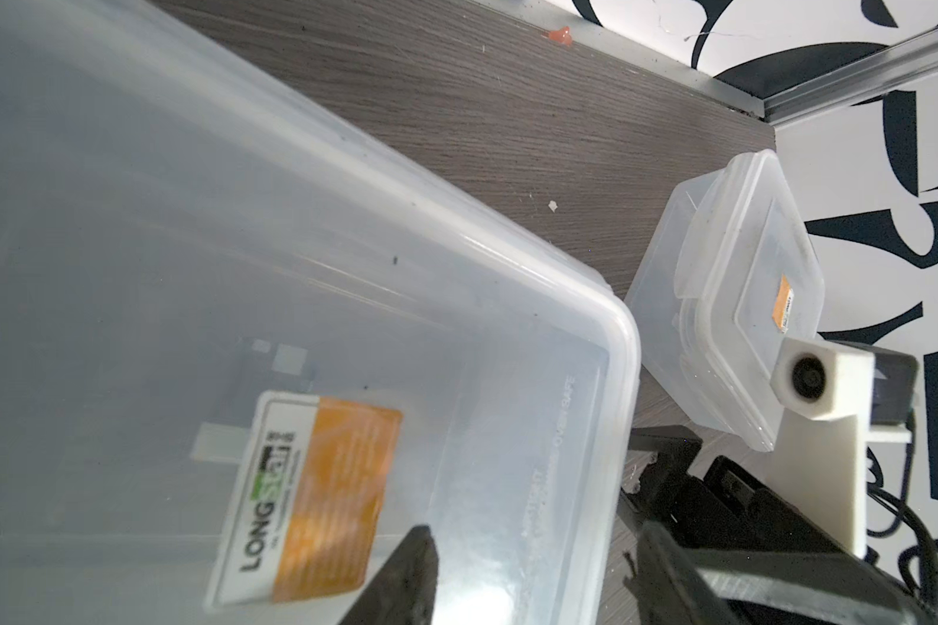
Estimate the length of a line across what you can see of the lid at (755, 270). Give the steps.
Real span ≈ 18.2 cm
Edge pixels: (707, 402), (787, 185)
Apparent span = √((787 − 707)² + (402 − 185)²) = 231 px
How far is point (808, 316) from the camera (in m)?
0.353
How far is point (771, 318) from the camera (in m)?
0.304
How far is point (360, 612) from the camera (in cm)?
6.7
